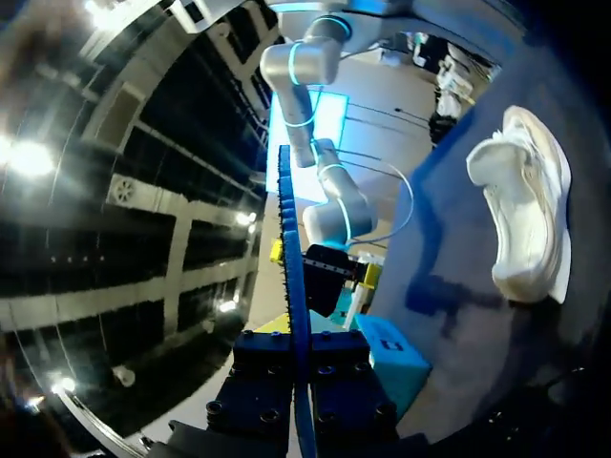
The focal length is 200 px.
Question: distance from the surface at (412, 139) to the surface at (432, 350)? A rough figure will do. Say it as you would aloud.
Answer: Two hundred thirty-seven centimetres.

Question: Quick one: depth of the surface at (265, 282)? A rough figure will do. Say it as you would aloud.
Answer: Two hundred sixty-one centimetres.

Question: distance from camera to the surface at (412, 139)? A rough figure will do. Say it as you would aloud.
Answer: One hundred ninety-six centimetres.

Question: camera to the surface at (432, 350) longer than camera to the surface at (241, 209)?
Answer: No.

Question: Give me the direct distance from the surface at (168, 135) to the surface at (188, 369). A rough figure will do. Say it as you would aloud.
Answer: Five hundred forty-seven centimetres.

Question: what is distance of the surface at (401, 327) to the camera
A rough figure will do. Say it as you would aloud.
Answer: Fifty-two centimetres.

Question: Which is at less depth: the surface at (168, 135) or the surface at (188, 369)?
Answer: The surface at (168, 135).

